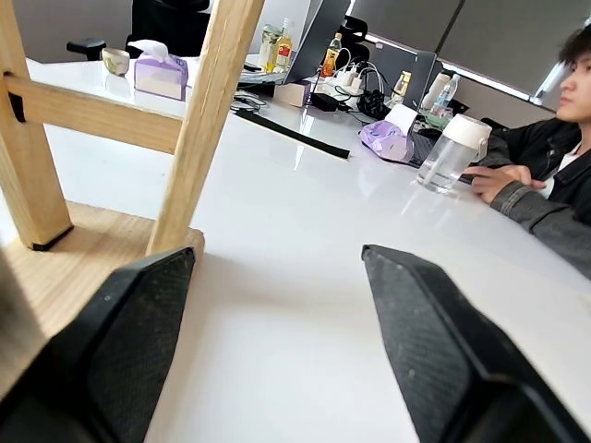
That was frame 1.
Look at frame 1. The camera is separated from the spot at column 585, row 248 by 0.503 meters.
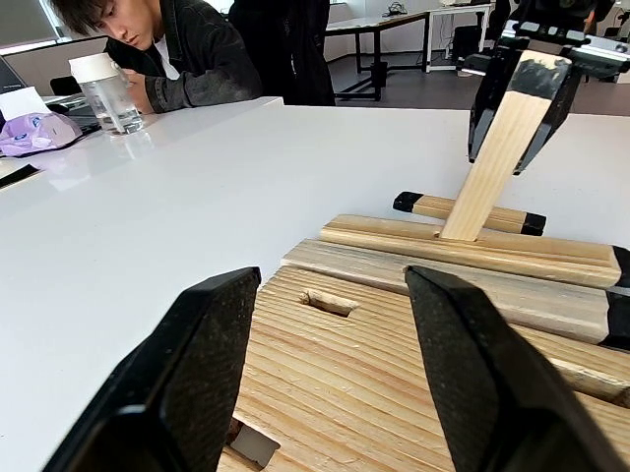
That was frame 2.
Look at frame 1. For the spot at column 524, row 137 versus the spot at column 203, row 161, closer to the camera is the spot at column 203, row 161.
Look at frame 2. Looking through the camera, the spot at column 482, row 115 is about 0.216 meters away.
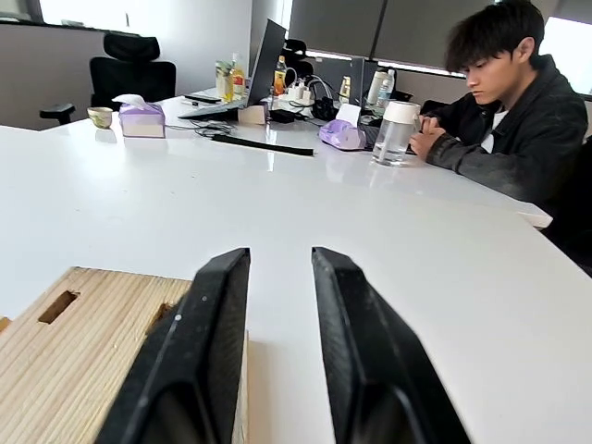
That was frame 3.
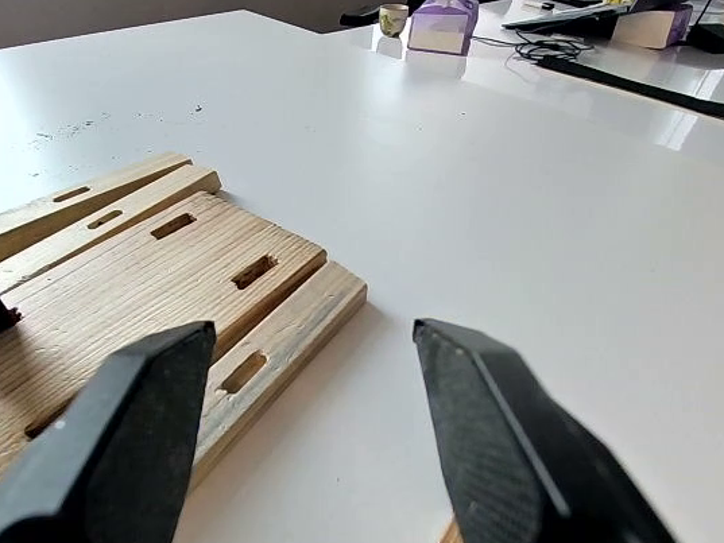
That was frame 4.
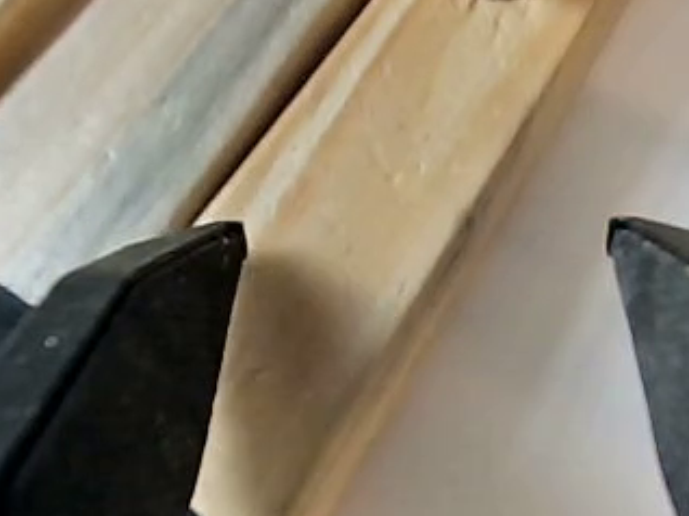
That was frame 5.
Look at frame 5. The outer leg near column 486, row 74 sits 0.107 meters from the camera.
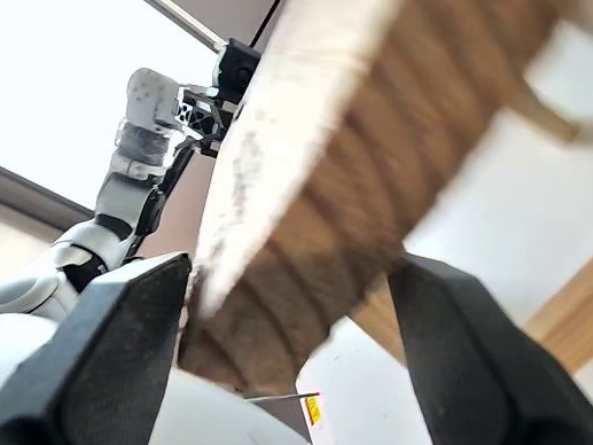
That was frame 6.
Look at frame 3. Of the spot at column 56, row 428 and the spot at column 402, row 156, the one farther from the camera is the spot at column 402, row 156.
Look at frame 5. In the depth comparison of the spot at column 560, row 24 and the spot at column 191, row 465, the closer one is the spot at column 191, row 465.
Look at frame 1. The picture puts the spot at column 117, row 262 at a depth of 0.213 meters.
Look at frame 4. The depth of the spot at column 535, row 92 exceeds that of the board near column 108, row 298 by 0.397 meters.
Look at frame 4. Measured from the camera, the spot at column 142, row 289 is 0.217 meters away.
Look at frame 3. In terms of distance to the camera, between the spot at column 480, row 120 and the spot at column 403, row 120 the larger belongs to the spot at column 480, row 120.
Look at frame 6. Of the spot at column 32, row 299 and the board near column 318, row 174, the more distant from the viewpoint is the spot at column 32, row 299.
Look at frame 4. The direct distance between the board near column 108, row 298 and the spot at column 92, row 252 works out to 0.045 meters.
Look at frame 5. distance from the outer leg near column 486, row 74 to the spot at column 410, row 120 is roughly 0.015 meters
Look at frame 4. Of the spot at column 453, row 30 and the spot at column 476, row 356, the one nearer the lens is the spot at column 476, row 356.
